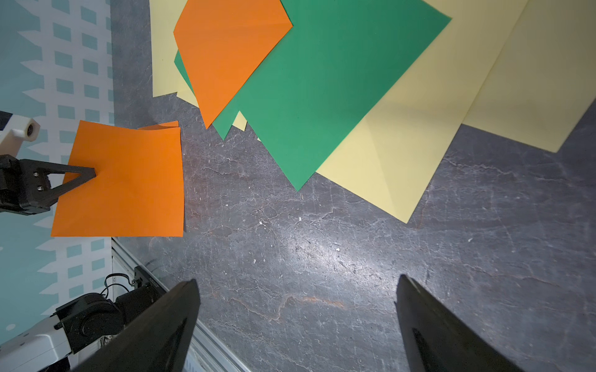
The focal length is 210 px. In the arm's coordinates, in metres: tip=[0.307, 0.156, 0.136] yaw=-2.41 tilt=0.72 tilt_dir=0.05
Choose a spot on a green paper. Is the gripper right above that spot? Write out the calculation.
Green paper: pixel (352, 44)
Spot straight below the gripper: (368, 233)
Error right in the image ≈ -0.017 m
Error up in the image ≈ 0.167 m
Image right, in the arm's axes = (cos(yaw), sin(yaw)) = (cos(-2.41), sin(-2.41)) = (-0.744, -0.668)
Image up, in the arm's axes = (-sin(yaw), cos(yaw)) = (0.668, -0.744)
Move = error right · image right + error up · image up = -0.017 · (-0.744, -0.668) + 0.167 · (0.668, -0.744) = (0.124, -0.113) m
Target = tip + move = (0.307, 0.156) + (0.124, -0.113) = (0.431, 0.043) m
Distance to move = √(0.124² + (-0.113)²) = 0.168 m
Lined up (within 0.02 m)? 0.168 ≥ 0.02, so no
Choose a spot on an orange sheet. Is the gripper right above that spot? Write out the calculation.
Orange sheet: pixel (226, 33)
Spot straight below the gripper: (368, 233)
Error right in the image ≈ -0.197 m
Error up in the image ≈ 0.236 m
Image right, in the arm's axes = (cos(yaw), sin(yaw)) = (cos(-2.41), sin(-2.41)) = (-0.744, -0.668)
Image up, in the arm's axes = (-sin(yaw), cos(yaw)) = (0.668, -0.744)
Move = error right · image right + error up · image up = -0.197 · (-0.744, -0.668) + 0.236 · (0.668, -0.744) = (0.304, -0.044) m
Target = tip + move = (0.307, 0.156) + (0.304, -0.044) = (0.611, 0.112) m
Distance to move = √(0.304² + (-0.044)²) = 0.307 m
Lined up (within 0.02 m)? 0.307 ≥ 0.02, so no
